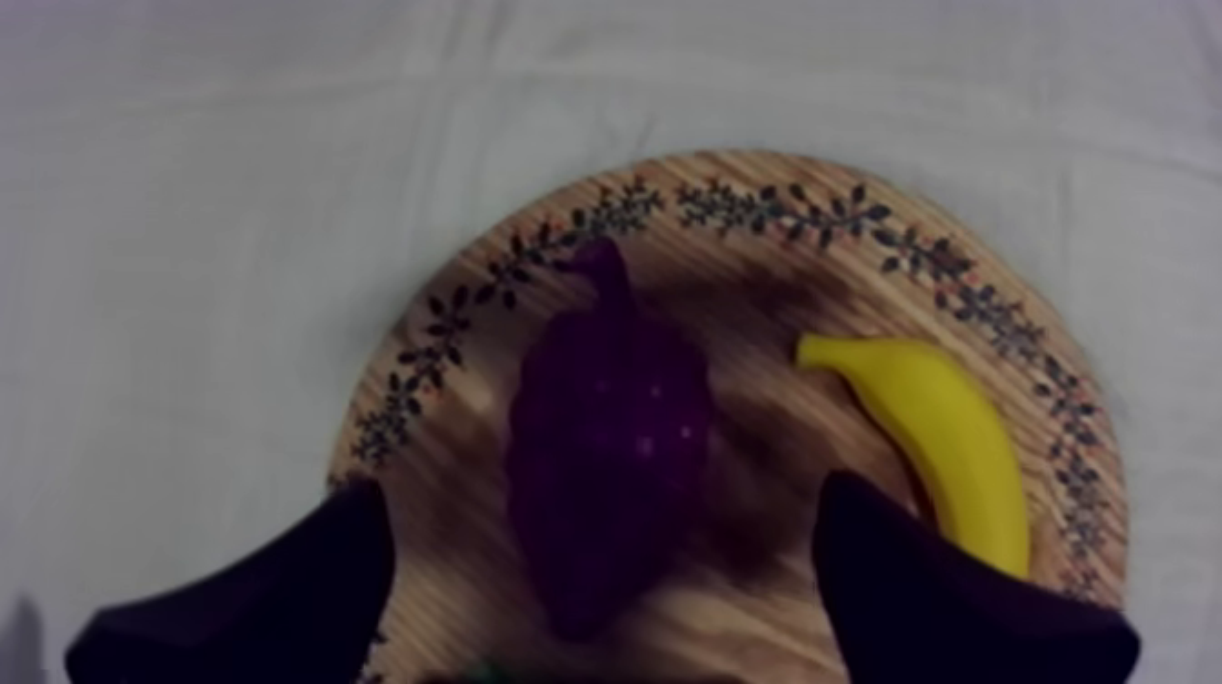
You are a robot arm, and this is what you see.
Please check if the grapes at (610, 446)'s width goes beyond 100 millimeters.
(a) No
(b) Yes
a
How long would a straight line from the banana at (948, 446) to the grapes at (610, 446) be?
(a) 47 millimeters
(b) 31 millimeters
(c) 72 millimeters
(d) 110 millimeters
d
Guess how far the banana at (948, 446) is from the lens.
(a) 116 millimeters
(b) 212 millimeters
b
